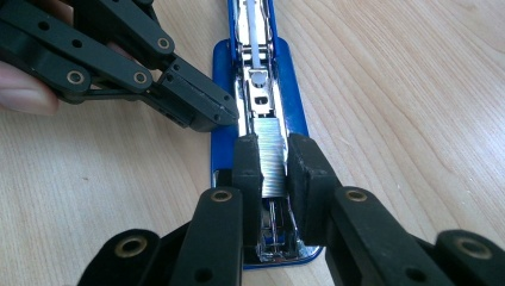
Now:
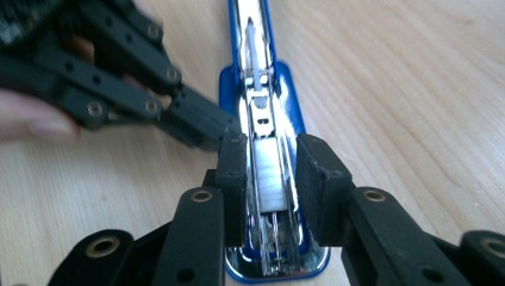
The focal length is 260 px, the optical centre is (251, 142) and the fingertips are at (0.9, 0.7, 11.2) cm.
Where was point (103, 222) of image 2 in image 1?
[84, 203]
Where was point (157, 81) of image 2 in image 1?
[147, 50]
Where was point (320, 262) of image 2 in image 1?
[315, 249]
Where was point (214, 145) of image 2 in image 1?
[208, 125]
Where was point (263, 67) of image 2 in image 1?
[262, 42]
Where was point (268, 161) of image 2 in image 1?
[267, 143]
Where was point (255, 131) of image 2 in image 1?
[252, 109]
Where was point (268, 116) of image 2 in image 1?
[266, 95]
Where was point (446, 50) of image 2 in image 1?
[446, 35]
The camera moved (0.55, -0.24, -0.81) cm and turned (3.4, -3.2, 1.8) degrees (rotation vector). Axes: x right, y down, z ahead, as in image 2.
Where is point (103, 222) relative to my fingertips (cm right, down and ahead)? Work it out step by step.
Match in image 1: (84, 203)
Lens distortion: small
With the camera's turn undone = (84, 203) rotated by (-3.4, 3.2, -1.8) degrees = (104, 222)
Parallax in x = 104 - 103 = 1 px, too small to triangulate
Depth ~ 15.2 cm
Right of the camera = (x - centre x) * depth / focal length = (103 - 251) * 15.2 / 260 = -8.7 cm
Down from the camera = (y - centre y) * depth / focal length = (222 - 142) * 15.2 / 260 = 4.7 cm
Offset = (right, down, depth) - fingertips = (-8.7, 4.7, 15.2) - (0.9, 0.7, 11.2) = (-9.6, 4.0, 4.0) cm
If I closed now, would that point be between the fingertips? no
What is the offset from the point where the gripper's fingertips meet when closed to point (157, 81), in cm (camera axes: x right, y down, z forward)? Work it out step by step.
Match in image 1: (147, 50)
Lens distortion: small
With the camera's turn undone = (147, 50) rotated by (-3.4, 3.2, -1.8) degrees = (163, 72)
Parallax in y = 72 - 81 = -9 px, too small to triangulate
Depth ~ 12.3 cm
Right of the camera = (x - centre x) * depth / focal length = (157 - 251) * 12.3 / 260 = -4.4 cm
Down from the camera = (y - centre y) * depth / focal length = (81 - 142) * 12.3 / 260 = -2.9 cm
Offset = (right, down, depth) - fingertips = (-4.4, -2.9, 12.3) - (0.9, 0.7, 11.2) = (-5.3, -3.6, 1.1) cm
If I closed now, would that point be between the fingertips? no
